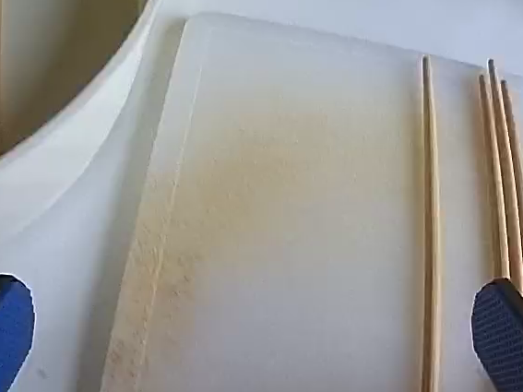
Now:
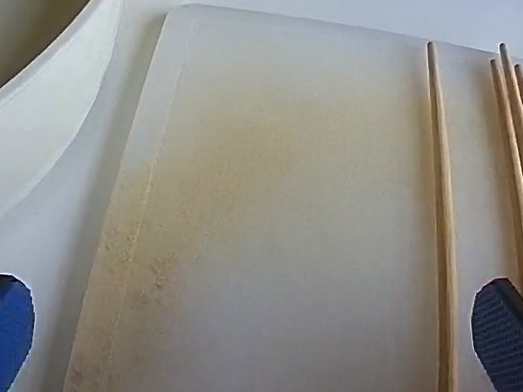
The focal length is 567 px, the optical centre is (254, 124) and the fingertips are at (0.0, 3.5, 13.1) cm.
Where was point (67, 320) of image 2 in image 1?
[103, 308]
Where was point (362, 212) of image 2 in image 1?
[361, 216]
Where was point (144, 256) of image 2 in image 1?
[172, 252]
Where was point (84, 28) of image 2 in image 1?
[129, 55]
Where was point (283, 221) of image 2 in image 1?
[293, 223]
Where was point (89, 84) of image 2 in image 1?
[122, 96]
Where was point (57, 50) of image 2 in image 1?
[107, 78]
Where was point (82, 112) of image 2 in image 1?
[113, 118]
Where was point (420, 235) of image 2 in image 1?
[410, 239]
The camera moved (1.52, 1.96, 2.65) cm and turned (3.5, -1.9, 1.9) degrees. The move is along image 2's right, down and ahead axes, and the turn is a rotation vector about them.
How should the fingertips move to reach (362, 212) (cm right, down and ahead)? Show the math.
Same point in image 1: (361, 216)
Lens distortion: small
Without the rotation = (361, 216) rotated by (-3.5, 1.9, -1.9) degrees = (386, 249)
Disparity in y = 249 - 212 = 37 px
Pixels from centre = 249 - 124 = 125 px
Depth = (focal length × move down - pixels from centre × move ahead) / disparity = (567 × 1.96 - 125 × 2.65) / 37 = (1111.32 - 331.25) / 37 = 780.07 / 37 = 21.1 cm
Right of the camera = (x - centre x) × depth / focal length = (362 - 254) × 21.1 / 567 = 4.0 cm
Down from the camera = (y - centre y) × depth / focal length = (212 - 124) × 21.1 / 567 = 3.3 cm
From the fingertips = (right, down, depth) - fingertips = (4.0, 3.3, 21.1) - (0.0, 3.5, 13.1) = (4.0, -0.2, 8.0) cm
If I closed now, would that point be between the fingertips? no
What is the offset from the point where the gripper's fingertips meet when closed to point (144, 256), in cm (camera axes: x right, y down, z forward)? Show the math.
Same point in image 1: (172, 252)
Lens distortion: small
Without the rotation = (172, 252) rotated by (-3.5, 1.9, -1.9) degrees = (195, 291)
Disparity in x = 195 - 144 = 51 px
Pixels from centre = 195 - 254 = -59 px
Depth = (focal length × move right - pixels from centre × move ahead) / disparity = (567 × 1.52 - (-59) × 2.65) / 51 = (861.84 - (-156.35)) / 51 = 1018.19 / 51 = 20.0 cm
Right of the camera ≈ -4.0 cm
Down from the camera ≈ 4.8 cm
From the fingertips = (right, down, depth) - fingertips = (-4.0, 4.8, 20.0) - (0.0, 3.5, 13.1) = (-4.0, 1.3, 6.9) cm
If I closed now, would that point be between the fingertips? no
